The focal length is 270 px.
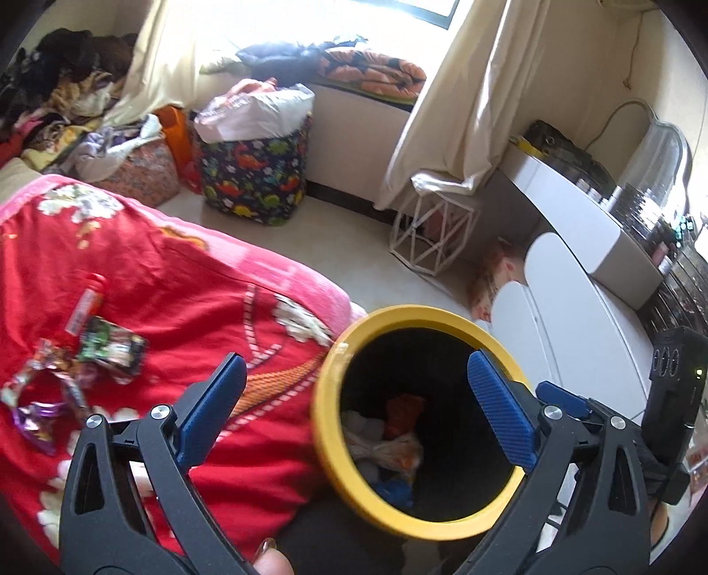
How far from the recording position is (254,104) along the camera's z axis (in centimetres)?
80.8

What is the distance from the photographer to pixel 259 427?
19.4cm

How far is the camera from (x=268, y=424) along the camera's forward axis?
200 millimetres

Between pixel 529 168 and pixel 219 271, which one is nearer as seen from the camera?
pixel 219 271

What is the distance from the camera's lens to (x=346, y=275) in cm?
114.7

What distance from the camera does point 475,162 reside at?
3.229ft

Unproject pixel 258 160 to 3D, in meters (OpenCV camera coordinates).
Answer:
(-0.371, -0.475, 0.951)

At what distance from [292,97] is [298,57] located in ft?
1.127

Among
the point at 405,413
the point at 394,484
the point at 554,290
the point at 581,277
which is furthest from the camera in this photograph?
the point at 554,290

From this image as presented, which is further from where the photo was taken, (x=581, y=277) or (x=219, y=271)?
(x=581, y=277)

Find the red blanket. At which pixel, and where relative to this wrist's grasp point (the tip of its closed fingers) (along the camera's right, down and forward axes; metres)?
[176,288], offset (-0.190, -0.028, 0.119)

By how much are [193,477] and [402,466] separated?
315 mm

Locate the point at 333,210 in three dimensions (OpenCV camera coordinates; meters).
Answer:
(-0.108, -0.397, 1.475)

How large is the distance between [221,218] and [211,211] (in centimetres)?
8.7

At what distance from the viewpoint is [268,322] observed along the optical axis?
10.67 inches

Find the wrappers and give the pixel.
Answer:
[66, 367]

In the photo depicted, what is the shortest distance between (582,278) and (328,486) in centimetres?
63.7

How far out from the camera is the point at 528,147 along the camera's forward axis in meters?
0.911

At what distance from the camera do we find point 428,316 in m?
0.326
